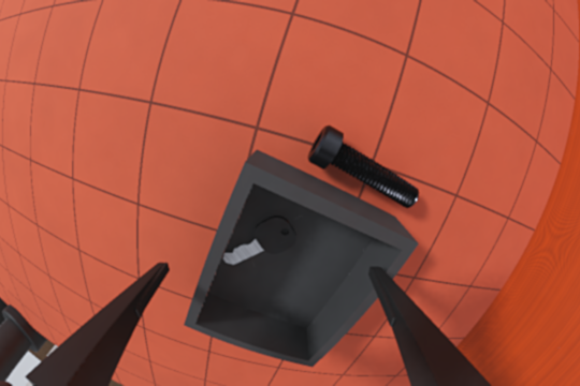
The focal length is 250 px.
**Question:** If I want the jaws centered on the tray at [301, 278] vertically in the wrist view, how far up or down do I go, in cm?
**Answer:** 2.5 centimetres down

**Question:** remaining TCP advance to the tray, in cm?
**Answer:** 2.7 centimetres

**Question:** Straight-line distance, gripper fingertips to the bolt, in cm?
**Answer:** 6.1 centimetres

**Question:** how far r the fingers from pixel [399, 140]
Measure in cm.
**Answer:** 8.9 centimetres

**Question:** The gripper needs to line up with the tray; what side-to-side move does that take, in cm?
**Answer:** 1.7 centimetres right

